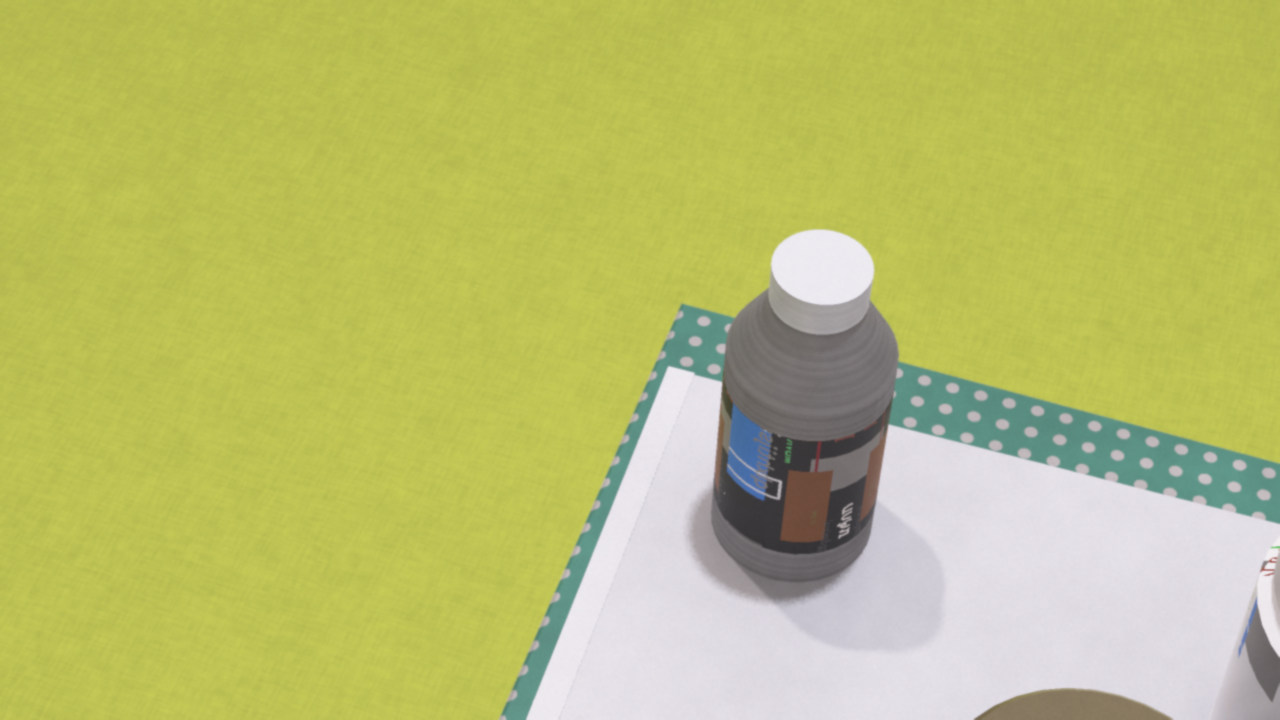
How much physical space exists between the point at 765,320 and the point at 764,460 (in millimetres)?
47

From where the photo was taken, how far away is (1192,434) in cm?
215.0

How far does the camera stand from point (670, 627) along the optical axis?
849 mm

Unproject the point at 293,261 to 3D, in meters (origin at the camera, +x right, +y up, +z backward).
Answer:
(-0.288, 0.082, -2.240)

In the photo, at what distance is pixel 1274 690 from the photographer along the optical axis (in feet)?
2.466

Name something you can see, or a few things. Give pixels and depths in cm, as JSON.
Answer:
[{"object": "bottle", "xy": [804, 413], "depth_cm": 80.0}]

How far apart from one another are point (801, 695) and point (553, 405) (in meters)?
1.320

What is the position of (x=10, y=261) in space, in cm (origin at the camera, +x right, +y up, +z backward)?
(-52.0, 8.1, -222.9)

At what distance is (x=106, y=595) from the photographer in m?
2.011

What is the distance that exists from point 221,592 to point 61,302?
1.081 ft

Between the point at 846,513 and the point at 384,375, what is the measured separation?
1348mm

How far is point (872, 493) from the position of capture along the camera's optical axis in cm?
84.9

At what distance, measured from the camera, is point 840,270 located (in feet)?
2.588

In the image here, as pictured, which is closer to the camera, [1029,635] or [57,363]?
[1029,635]

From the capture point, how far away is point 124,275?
2223mm

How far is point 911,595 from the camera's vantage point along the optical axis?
0.860m

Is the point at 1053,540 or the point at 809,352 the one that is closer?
the point at 809,352

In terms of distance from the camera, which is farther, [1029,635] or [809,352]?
[1029,635]
